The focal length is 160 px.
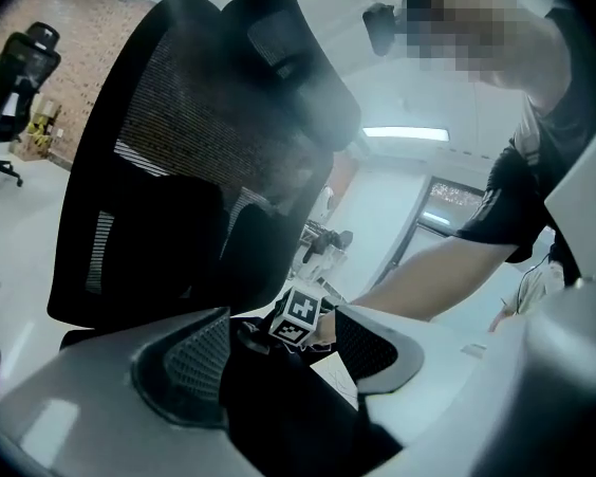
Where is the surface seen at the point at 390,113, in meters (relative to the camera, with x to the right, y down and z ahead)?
(1.433, -1.853, 1.844)

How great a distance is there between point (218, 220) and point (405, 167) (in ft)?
10.619

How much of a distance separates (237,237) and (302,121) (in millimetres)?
272

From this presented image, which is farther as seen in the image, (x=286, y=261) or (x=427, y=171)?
(x=427, y=171)

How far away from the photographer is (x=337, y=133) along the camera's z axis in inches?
12.42

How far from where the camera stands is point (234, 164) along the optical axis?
0.227 m

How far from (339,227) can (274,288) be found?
2.808 meters

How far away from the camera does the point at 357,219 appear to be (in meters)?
2.825

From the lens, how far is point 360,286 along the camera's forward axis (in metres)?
2.419

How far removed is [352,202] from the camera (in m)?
3.011

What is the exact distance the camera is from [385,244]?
2.353m

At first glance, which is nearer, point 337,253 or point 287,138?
point 287,138

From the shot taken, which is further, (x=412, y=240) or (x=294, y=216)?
(x=412, y=240)

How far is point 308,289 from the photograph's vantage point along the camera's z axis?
2.372 metres

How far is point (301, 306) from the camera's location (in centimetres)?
27.6

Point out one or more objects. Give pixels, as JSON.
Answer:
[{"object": "seat", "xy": [295, 429]}]

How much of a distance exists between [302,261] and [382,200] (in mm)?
1735

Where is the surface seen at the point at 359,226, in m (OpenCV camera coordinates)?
(1.106, -0.203, 2.759)
